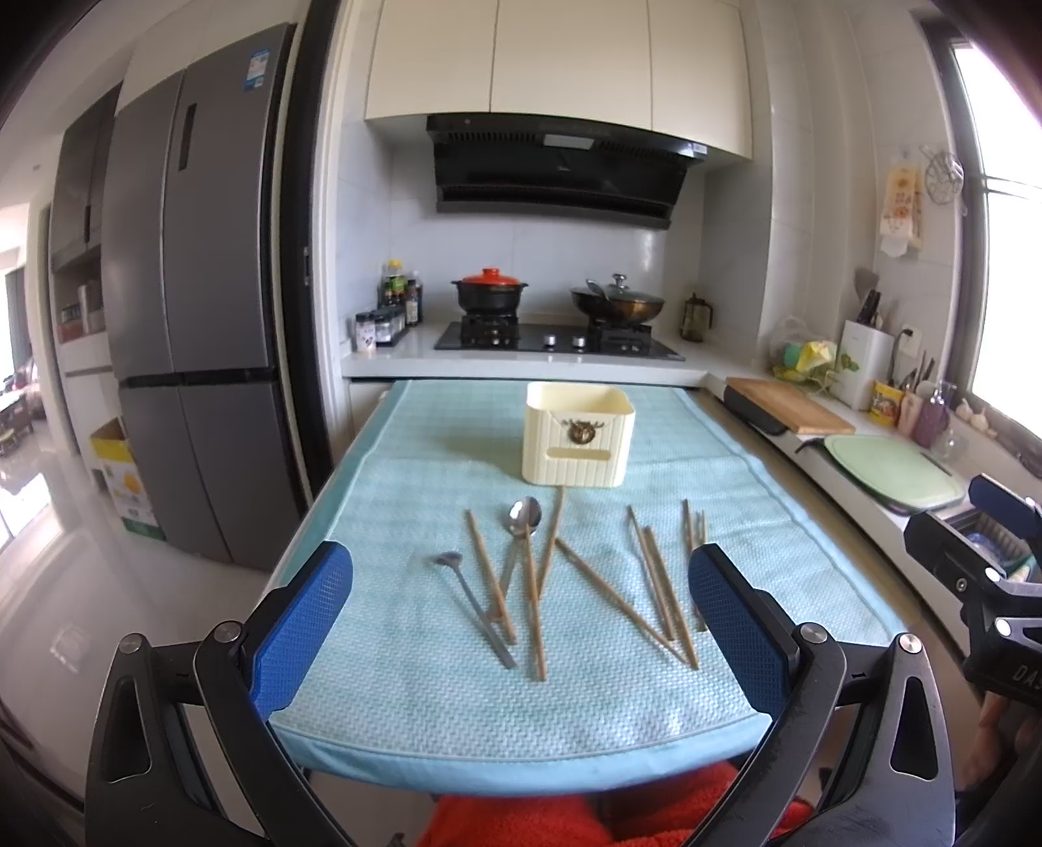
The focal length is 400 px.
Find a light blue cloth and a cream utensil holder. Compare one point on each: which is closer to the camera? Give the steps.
Light blue cloth: pixel (407, 698), depth ≈ 28.3 cm
Cream utensil holder: pixel (577, 425), depth ≈ 56.6 cm
Comparison: 28.3 < 56.6
Closer to the camera: light blue cloth
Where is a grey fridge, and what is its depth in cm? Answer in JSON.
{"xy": [193, 275], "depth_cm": 80.4}
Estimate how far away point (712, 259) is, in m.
1.356
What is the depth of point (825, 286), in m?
0.932
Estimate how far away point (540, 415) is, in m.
0.565
